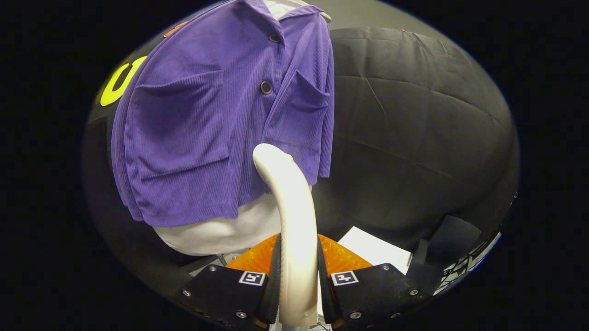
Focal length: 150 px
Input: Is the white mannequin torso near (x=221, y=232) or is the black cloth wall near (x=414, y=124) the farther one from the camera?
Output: The black cloth wall
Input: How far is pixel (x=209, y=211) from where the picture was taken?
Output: Around 154mm
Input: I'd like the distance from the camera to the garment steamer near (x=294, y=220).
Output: Around 117mm
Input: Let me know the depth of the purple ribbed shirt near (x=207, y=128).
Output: Around 134mm
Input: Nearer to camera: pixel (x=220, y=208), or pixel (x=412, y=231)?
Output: Pixel (x=220, y=208)
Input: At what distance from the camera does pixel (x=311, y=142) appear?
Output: Around 260mm
